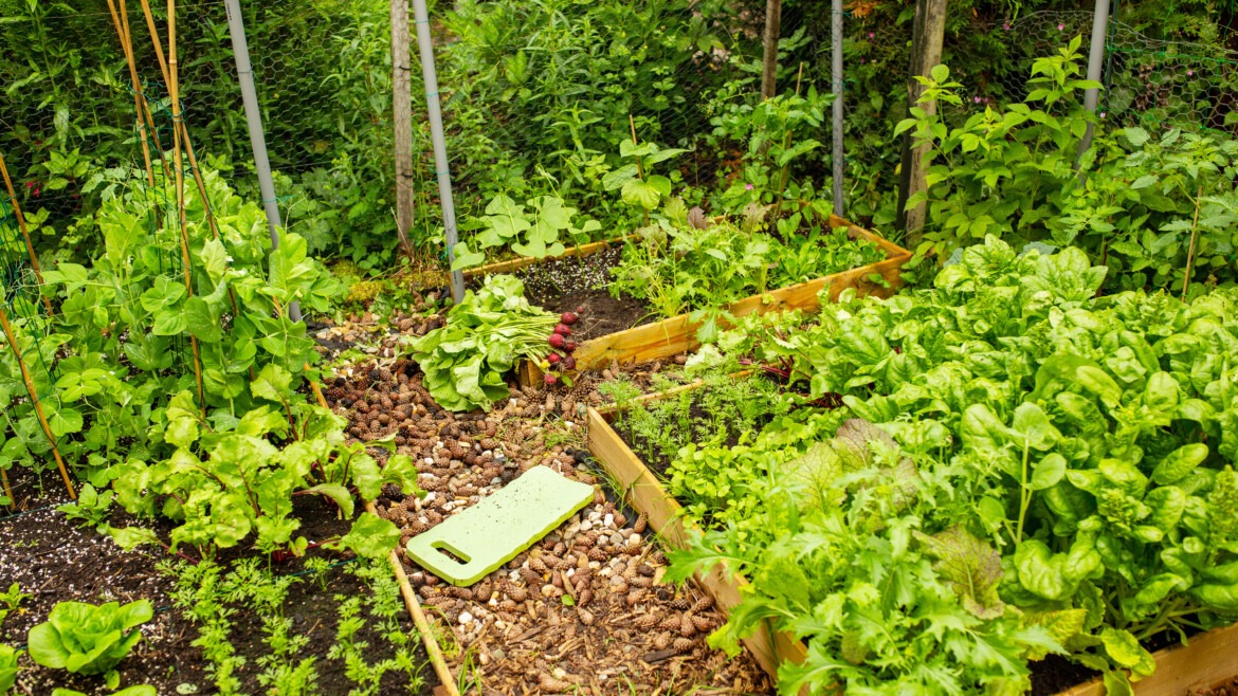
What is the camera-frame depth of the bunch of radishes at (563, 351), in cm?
399.2
